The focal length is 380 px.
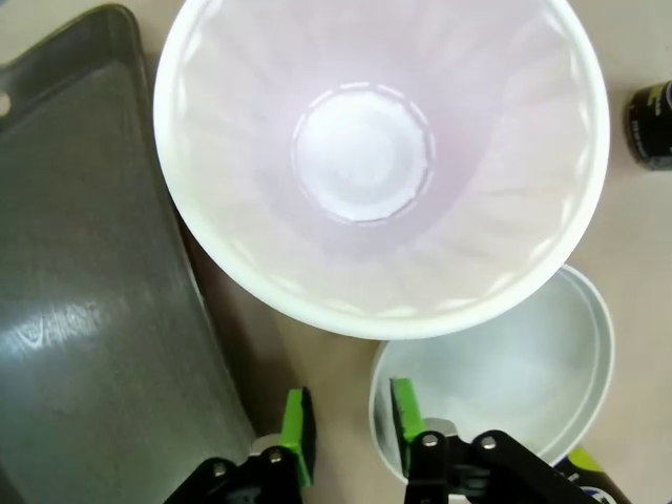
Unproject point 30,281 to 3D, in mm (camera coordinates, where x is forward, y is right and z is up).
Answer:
(166, -181, -5)

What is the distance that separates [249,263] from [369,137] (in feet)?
0.33

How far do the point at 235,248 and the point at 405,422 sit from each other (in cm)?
7.4

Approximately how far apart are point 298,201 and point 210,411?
121 mm

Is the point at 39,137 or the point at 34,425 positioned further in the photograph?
the point at 34,425

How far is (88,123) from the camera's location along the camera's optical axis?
149 millimetres

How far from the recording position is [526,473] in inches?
3.14

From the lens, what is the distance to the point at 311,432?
120mm

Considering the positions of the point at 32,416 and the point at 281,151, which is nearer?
the point at 281,151

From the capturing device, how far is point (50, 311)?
0.17 meters

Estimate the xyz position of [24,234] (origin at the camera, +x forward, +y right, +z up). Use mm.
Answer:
(160, -181, 22)

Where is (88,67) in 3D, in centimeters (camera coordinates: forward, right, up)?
(14.1, -12.9, 10.4)

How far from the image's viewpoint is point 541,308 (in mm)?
168

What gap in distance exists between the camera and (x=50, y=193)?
0.16 meters

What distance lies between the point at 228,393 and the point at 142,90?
6.09 inches

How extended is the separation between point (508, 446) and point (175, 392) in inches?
6.46

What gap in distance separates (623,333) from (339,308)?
19.2 cm

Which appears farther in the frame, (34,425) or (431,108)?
(34,425)

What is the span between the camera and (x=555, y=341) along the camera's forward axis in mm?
168

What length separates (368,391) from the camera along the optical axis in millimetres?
187

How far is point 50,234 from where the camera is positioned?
16.1 centimetres
